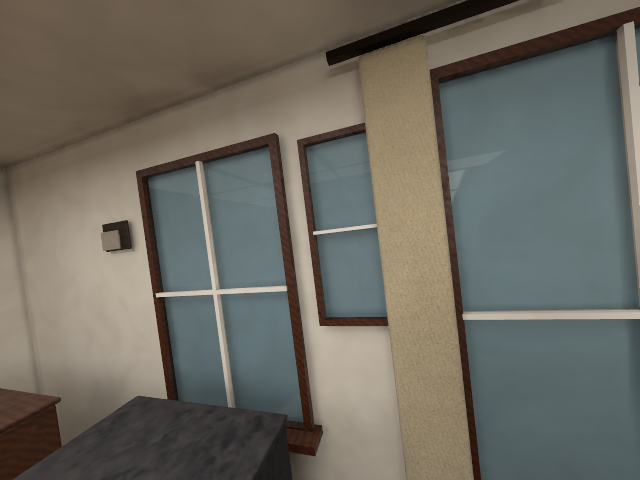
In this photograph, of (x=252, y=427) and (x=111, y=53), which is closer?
(x=252, y=427)

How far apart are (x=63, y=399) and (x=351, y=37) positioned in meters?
3.411

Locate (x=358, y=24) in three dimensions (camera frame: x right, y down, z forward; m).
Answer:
(0.172, -0.962, 1.025)

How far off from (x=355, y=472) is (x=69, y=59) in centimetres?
244.2

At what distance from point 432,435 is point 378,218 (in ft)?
3.213

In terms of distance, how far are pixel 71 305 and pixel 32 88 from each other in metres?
1.569

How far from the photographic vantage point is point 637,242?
82.3 centimetres

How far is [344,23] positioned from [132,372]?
2531mm

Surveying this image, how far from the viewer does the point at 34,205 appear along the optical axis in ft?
6.295

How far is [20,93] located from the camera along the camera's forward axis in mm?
1186

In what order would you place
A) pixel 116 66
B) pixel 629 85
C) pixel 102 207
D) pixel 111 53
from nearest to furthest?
pixel 629 85, pixel 111 53, pixel 116 66, pixel 102 207

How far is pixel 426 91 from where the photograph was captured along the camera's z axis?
0.933m

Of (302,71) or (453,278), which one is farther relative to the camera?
(302,71)

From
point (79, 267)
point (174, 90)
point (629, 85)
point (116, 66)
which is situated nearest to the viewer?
point (629, 85)

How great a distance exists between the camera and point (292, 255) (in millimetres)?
1238

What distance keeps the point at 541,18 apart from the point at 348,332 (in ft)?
5.101

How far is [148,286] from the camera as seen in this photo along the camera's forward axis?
159.3 cm

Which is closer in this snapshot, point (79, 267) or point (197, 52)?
point (197, 52)

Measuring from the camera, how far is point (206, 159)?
1.331 m

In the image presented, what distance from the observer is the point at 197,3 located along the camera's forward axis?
0.856 metres

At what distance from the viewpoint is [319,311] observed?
118.3 centimetres

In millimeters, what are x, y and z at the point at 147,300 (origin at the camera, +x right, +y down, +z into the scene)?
(-1205, 423, 1603)

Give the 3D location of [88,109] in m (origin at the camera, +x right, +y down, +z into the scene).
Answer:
(-1.386, -0.781, 1.374)
